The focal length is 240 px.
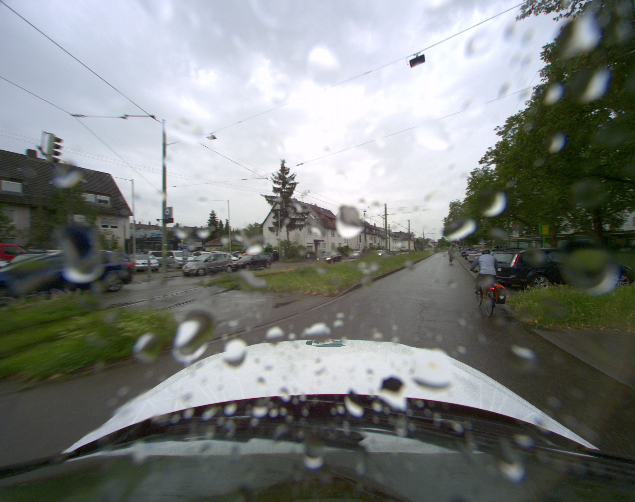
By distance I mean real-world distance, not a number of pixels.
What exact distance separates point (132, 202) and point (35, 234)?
55.5ft

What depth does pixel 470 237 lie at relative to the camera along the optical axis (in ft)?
218

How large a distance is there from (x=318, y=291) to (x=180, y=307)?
4338 millimetres

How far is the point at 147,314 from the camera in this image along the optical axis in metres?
4.22

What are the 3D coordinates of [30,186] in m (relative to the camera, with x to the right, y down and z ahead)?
(-33.19, -7.07, 27.03)

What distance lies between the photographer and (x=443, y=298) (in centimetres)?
750

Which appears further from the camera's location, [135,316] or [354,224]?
[354,224]

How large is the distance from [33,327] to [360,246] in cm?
6734

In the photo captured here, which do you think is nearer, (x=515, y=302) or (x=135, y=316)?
(x=135, y=316)

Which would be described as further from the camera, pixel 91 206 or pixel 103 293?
pixel 91 206

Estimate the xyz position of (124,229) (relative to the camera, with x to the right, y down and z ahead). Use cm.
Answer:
(-2772, -278, 3341)

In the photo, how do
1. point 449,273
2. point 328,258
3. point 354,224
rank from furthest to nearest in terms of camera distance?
point 354,224
point 328,258
point 449,273

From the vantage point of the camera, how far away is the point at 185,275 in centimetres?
1724

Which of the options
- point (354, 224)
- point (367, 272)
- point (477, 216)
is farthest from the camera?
point (354, 224)

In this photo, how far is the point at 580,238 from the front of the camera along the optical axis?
33.5m

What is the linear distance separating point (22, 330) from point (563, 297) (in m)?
12.3

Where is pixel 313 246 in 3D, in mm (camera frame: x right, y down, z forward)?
(-1645, -597, 45514)

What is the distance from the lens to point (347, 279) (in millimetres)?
9791

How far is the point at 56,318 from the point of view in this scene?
5.31 meters

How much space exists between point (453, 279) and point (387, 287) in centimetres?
522

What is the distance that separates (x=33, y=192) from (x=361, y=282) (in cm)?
3873

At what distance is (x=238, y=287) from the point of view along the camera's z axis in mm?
9588

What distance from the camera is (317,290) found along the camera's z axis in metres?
8.18
